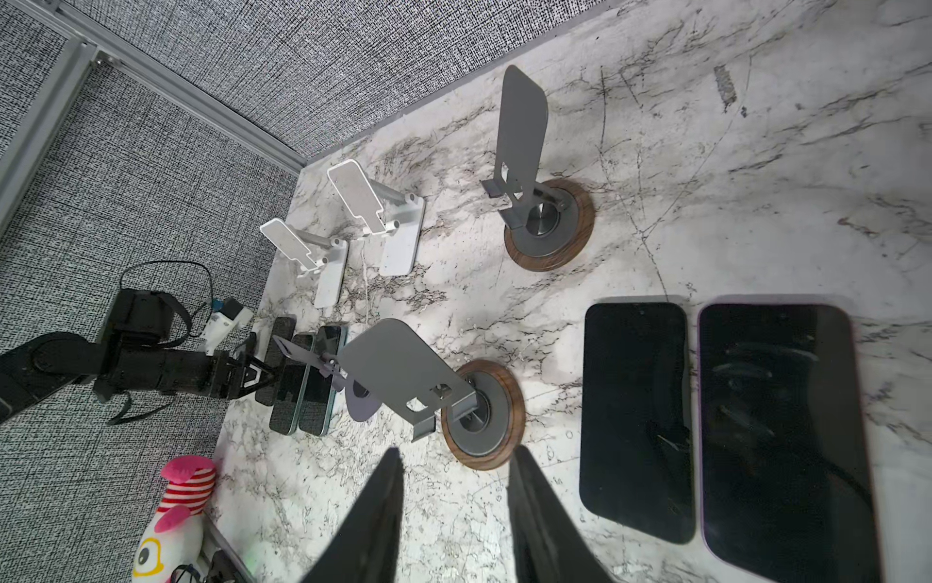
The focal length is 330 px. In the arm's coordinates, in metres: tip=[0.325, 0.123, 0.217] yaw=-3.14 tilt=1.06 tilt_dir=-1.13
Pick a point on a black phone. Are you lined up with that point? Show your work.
Black phone: at (636, 450)
Going straight down, the gripper lands at: (617, 459)
Error right in the image ≈ 0.013 m
Error up in the image ≈ 0.006 m
Image right, in the arm's axes = (cos(yaw), sin(yaw)) = (cos(-3.14), sin(-3.14)) = (-1.000, -0.002)
Image up, in the arm's axes = (-sin(yaw), cos(yaw)) = (0.002, -1.000)
Move = error right · image right + error up · image up = 0.013 · (-1.000, -0.002) + 0.006 · (0.002, -1.000) = (-0.013, -0.006) m
New position = tip + move = (0.325, 0.123) + (-0.013, -0.006) = (0.312, 0.117) m
Length of the move = √((-0.013)² + (-0.006)²) = 0.014 m
Lined up (within 0.02 m)? 0.014 < 0.02, so yes
